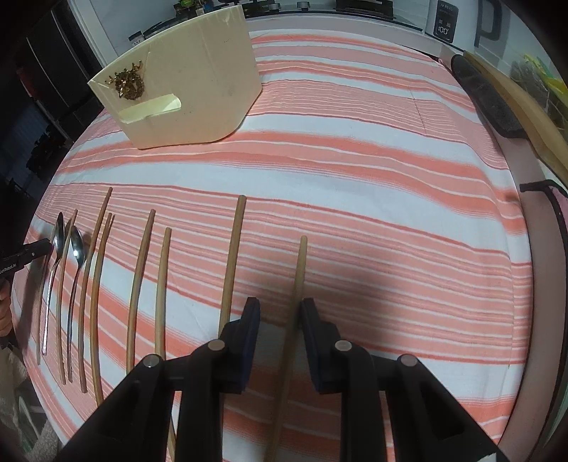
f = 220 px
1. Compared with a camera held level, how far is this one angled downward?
around 64 degrees
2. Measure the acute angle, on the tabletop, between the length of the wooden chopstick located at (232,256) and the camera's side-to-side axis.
around 85 degrees
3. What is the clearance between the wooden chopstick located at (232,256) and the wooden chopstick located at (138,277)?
around 73 millimetres
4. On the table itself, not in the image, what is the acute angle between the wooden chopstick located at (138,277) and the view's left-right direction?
around 85 degrees
